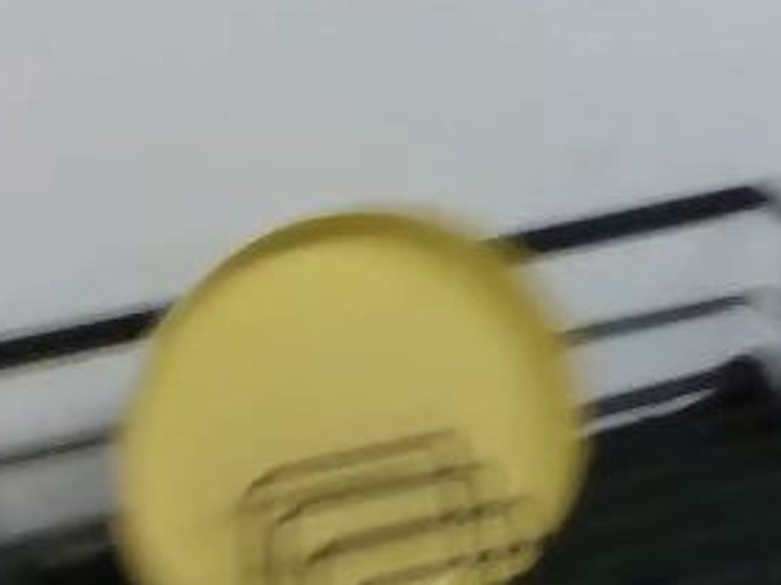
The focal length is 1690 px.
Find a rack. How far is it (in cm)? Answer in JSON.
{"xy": [656, 228], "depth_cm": 84.5}
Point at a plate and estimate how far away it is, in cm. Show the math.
Position in the image: (348, 440)
Edge pixels: (116, 450), (586, 435)
Apparent size = √((586 − 116)² + (450 − 435)²) = 470 px
Physical size ≈ 19.6 cm
Depth = focal length × physical size / apparent size = 1690 × 19.6 / 470 = 70.5 cm
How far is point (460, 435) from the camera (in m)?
0.71
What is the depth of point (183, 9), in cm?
71.7
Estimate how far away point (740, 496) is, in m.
0.82
